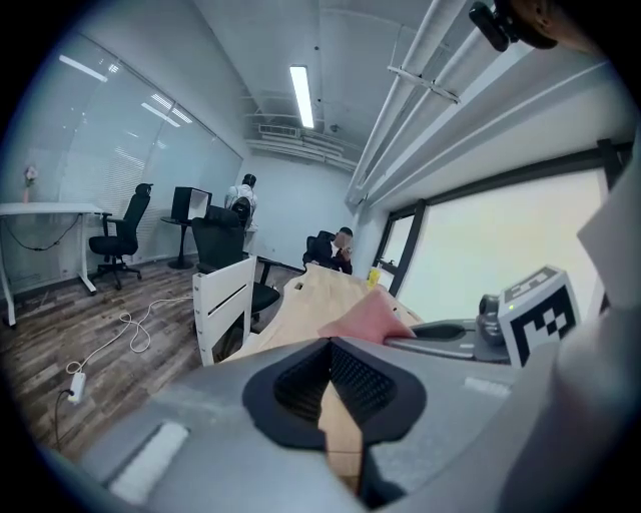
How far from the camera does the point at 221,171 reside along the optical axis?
8.578 ft

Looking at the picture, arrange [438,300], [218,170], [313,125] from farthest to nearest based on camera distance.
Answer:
[218,170]
[313,125]
[438,300]

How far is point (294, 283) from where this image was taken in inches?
31.30

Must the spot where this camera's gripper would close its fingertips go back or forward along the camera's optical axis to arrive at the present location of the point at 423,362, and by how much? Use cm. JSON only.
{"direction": "back", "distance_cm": 5.0}

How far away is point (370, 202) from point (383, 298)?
2954mm

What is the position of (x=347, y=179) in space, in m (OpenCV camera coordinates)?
(0.550, -1.880, 3.287)

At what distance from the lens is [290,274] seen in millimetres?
3289

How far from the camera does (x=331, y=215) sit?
3.400m

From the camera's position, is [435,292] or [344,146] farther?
[344,146]

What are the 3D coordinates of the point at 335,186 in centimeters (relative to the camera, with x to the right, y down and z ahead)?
(26.5, -169.8, 330.9)

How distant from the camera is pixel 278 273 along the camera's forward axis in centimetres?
312.0

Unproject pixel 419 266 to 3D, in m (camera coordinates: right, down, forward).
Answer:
(0.983, 0.067, 1.402)

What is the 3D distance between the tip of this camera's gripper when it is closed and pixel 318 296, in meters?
0.617

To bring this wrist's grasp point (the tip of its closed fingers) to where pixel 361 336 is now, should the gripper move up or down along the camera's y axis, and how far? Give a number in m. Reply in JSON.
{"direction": "down", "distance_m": 0.037}

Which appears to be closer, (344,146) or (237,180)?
(344,146)

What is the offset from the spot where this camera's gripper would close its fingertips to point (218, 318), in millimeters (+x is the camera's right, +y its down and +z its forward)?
(-337, 131, 291)

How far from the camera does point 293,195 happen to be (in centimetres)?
333.1

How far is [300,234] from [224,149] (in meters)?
2.543

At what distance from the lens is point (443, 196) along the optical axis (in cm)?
114.6

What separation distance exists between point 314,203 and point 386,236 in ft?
6.025

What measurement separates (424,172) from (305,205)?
8.805 feet

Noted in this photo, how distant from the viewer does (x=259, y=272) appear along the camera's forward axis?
8.811 feet

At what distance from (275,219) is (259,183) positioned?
1008mm

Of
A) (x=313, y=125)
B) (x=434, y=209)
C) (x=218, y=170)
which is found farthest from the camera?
(x=218, y=170)

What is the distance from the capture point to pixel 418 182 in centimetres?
115.7

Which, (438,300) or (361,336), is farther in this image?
(438,300)

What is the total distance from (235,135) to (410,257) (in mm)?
4022
